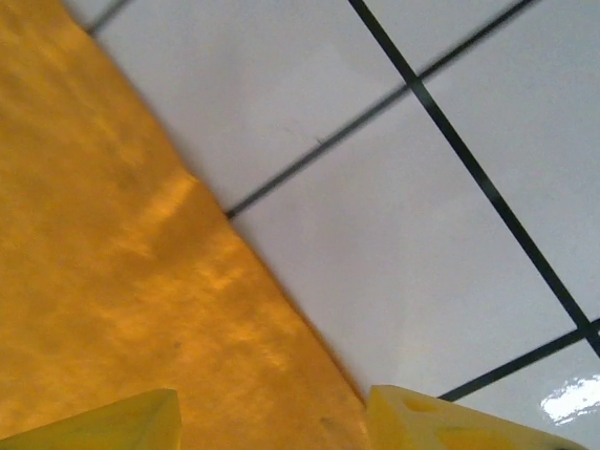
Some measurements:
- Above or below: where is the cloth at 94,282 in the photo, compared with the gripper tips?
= above
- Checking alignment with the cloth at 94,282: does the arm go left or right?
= left
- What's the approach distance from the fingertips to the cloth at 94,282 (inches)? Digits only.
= 3.5
